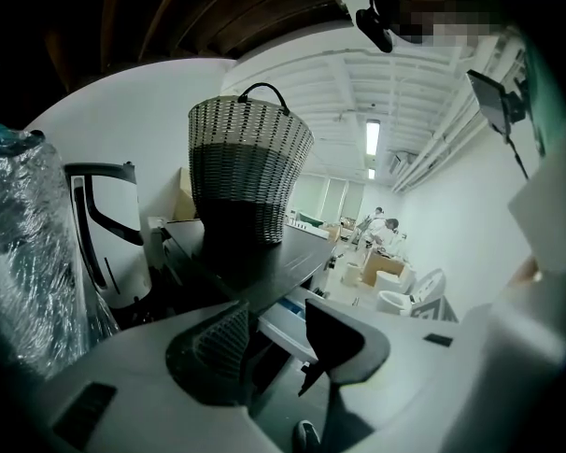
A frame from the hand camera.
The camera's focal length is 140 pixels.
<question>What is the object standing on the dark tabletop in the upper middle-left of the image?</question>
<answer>A two-tone woven basket</answer>
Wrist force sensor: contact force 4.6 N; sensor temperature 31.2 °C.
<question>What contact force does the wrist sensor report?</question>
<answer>4.6 N</answer>
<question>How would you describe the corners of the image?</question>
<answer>Dark, with heavy vignetting</answer>
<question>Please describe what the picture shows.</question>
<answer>A wide-angle view past a gripper's dark jaws shows a woven basket with a handle on a dark table, with plastic-wrapped material on the left and a long white room with chairs and people in the background.</answer>
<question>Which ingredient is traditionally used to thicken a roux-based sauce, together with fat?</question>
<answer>Flour</answer>
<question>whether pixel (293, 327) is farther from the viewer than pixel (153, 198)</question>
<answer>No.</answer>
